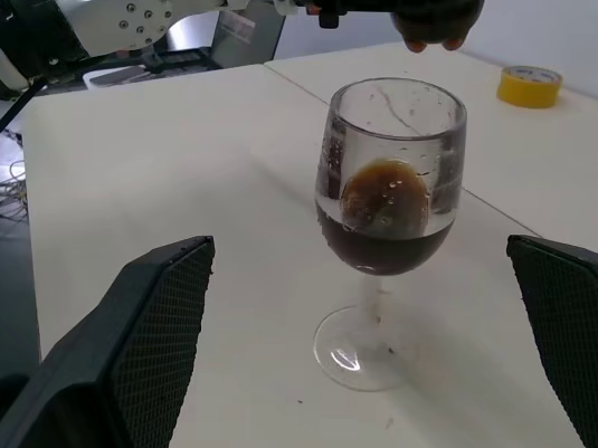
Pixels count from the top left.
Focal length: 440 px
Seen from the camera, which is farther off, the yellow tape roll seen at (529, 86) or point (226, 206)?
=> yellow tape roll seen at (529, 86)
How far away does point (439, 208) sit from the point where this was shot in mm? Number only.
=> 186
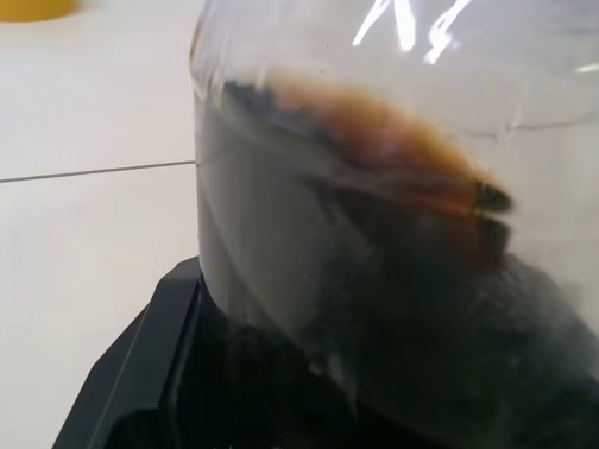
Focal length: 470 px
Seen from the camera, which is farther off, point (103, 379) or point (25, 18)?
=> point (25, 18)
How far away does point (55, 10) sit from the point where this was shot in mm? Number only.
=> 385
